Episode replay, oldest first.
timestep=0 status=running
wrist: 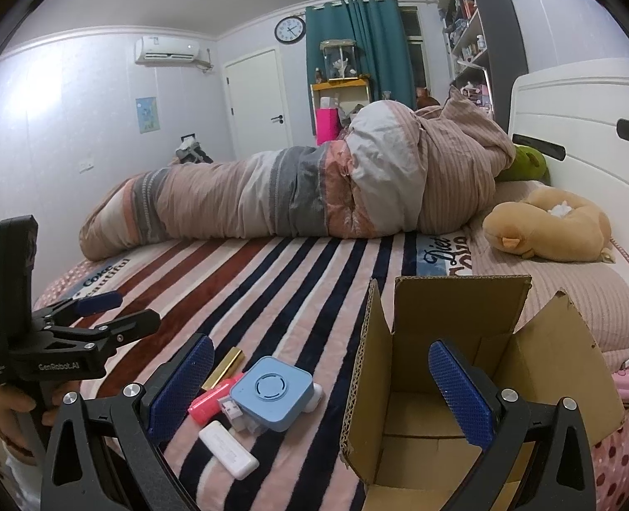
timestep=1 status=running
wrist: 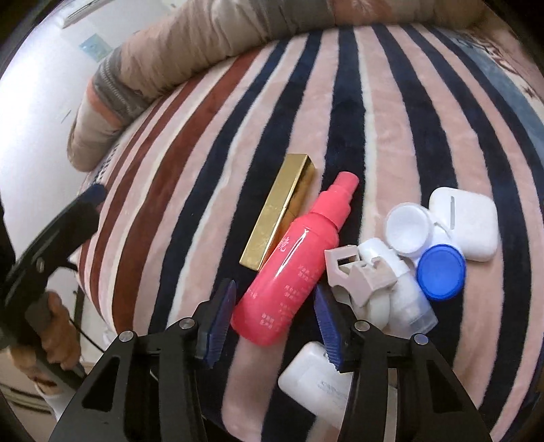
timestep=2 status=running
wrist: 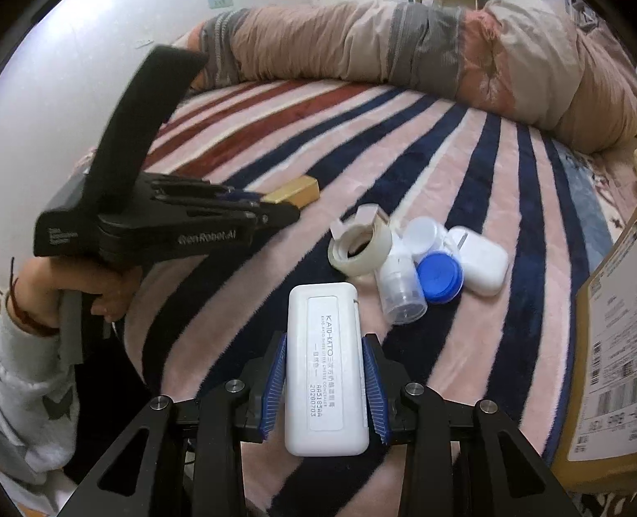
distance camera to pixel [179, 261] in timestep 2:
18.4 cm
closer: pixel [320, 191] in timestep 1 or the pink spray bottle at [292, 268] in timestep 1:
The pink spray bottle at [292, 268] in timestep 1
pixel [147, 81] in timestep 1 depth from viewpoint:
39.6 cm
